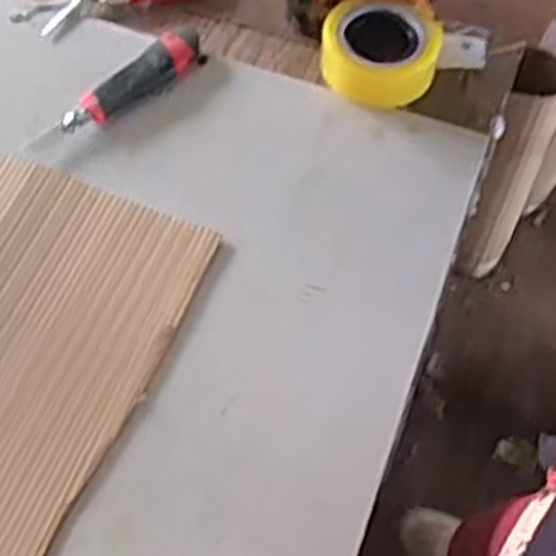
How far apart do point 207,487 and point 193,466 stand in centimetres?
2.0

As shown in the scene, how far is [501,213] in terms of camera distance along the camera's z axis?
4.969ft

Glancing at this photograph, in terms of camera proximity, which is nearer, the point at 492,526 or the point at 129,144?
the point at 492,526

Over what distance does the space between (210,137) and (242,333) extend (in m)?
0.209

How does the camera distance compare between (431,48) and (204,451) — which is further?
(431,48)

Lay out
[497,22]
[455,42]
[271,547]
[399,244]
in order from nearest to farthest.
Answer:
[271,547] < [399,244] < [455,42] < [497,22]

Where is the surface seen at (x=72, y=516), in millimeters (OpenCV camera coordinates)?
(-157, 183, 732)

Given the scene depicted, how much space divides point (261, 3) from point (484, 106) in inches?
10.66

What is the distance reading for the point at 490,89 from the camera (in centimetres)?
97.2

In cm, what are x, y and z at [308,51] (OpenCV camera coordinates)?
(3.3, -24.4, 101.9)

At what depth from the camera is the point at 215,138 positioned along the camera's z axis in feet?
3.023

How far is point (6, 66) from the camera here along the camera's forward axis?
964 mm

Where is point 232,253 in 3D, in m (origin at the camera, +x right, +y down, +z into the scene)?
(-0.042, -0.022, 0.862)

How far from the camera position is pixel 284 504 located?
77.5 cm

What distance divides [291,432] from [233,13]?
0.475 meters

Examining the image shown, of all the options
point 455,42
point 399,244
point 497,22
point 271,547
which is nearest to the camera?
point 271,547

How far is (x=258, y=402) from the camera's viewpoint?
2.656 ft

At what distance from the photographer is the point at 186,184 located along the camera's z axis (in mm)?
894

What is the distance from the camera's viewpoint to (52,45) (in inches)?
38.32

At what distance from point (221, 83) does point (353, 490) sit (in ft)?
1.381

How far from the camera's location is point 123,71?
3.062 feet

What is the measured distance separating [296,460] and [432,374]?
2.617 feet

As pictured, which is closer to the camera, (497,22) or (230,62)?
(230,62)
